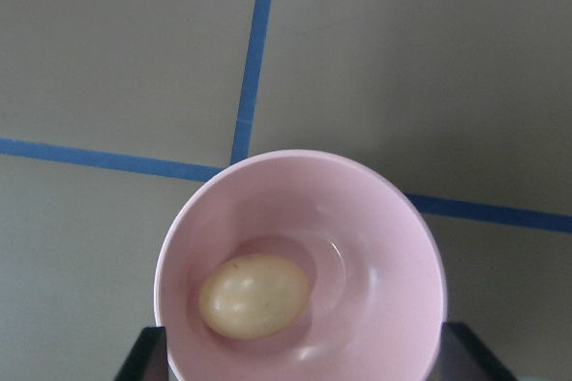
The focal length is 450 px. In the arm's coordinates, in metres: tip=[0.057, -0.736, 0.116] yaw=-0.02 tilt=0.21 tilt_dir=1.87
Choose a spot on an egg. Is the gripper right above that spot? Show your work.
Egg: pixel (255, 296)
Where the gripper would land: (298, 296)
Gap right in the image ≈ -0.023 m
Gap up in the image ≈ 0.001 m
Image right, in the arm's axes = (cos(yaw), sin(yaw)) = (cos(-0.02), sin(-0.02)) = (1.000, -0.020)
Image up, in the arm's axes = (-sin(yaw), cos(yaw)) = (0.020, 1.000)
Move = gap right × image right + gap up × image up = -0.023 × (1.000, -0.020) + 0.001 × (0.020, 1.000) = (-0.023, 0.001) m
Target = tip + move = (0.057, -0.736) + (-0.023, 0.001) = (0.034, -0.735) m
Distance to move = √((-0.023)² + 0.001²) = 0.023 m
Lined up (within 0.02 m)? 0.023 ≥ 0.02, so no
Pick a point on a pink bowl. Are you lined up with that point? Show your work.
Pink bowl: pixel (313, 207)
Where the gripper would land: (298, 296)
Gap right in the image ≈ 0.009 m
Gap up in the image ≈ 0.047 m
Image right, in the arm's axes = (cos(yaw), sin(yaw)) = (cos(-0.02), sin(-0.02)) = (1.000, -0.020)
Image up, in the arm's axes = (-sin(yaw), cos(yaw)) = (0.020, 1.000)
Move = gap right × image right + gap up × image up = 0.009 × (1.000, -0.020) + 0.047 × (0.020, 1.000) = (0.010, 0.047) m
Target = tip + move = (0.057, -0.736) + (0.010, 0.047) = (0.067, -0.689) m
Distance to move = √(0.010² + 0.047²) = 0.048 m
Lined up (within 0.02 m)? 0.048 ≥ 0.02, so no
